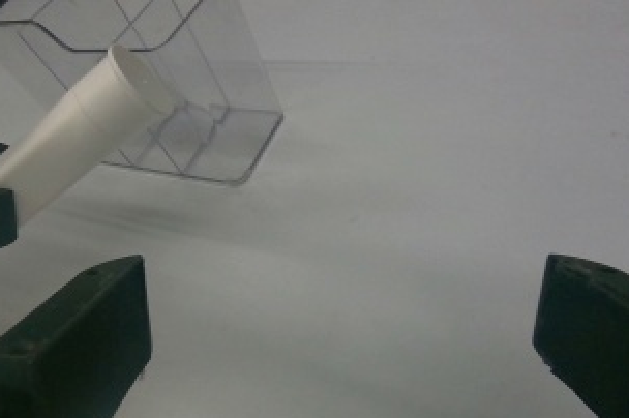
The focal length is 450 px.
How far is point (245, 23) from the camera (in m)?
0.224
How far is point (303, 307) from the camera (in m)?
0.194
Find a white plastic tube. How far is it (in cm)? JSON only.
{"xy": [118, 100], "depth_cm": 13.9}
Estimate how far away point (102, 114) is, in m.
0.141
